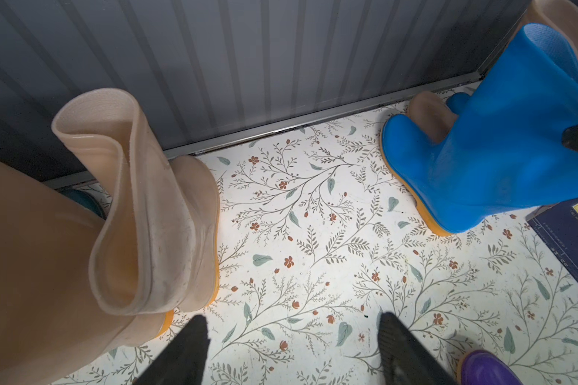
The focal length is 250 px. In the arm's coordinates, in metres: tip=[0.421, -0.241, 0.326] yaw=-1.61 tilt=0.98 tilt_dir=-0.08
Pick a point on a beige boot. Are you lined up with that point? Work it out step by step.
Beige boot: pixel (26, 327)
Going straight down, the gripper lands at: (278, 330)
Error right in the image ≈ -0.169 m
Error up in the image ≈ 0.000 m
Image right, in the arm's axes = (cos(yaw), sin(yaw)) = (cos(-1.61), sin(-1.61)) = (-0.039, -0.999)
Image up, in the arm's axes = (-sin(yaw), cos(yaw)) = (0.999, -0.039)
Move = error right · image right + error up · image up = -0.169 · (-0.039, -0.999) + 0.000 · (0.999, -0.039) = (0.007, 0.169) m
New position = tip + move = (0.421, -0.241) + (0.007, 0.169) = (0.428, -0.072) m
Distance to move = √(0.007² + 0.169²) = 0.169 m
Lined up (within 0.02 m)? 0.169 ≥ 0.02, so no
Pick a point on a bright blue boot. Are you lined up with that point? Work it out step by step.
Bright blue boot: pixel (502, 165)
Going straight down, the gripper lands at: (278, 330)
Error right in the image ≈ 0.263 m
Error up in the image ≈ 0.161 m
Image right, in the arm's axes = (cos(yaw), sin(yaw)) = (cos(-1.61), sin(-1.61)) = (-0.039, -0.999)
Image up, in the arm's axes = (-sin(yaw), cos(yaw)) = (0.999, -0.039)
Move = error right · image right + error up · image up = 0.263 · (-0.039, -0.999) + 0.161 · (0.999, -0.039) = (0.151, -0.269) m
New position = tip + move = (0.421, -0.241) + (0.151, -0.269) = (0.572, -0.510) m
Distance to move = √(0.151² + (-0.269)²) = 0.308 m
Lined up (within 0.02 m)? 0.308 ≥ 0.02, so no
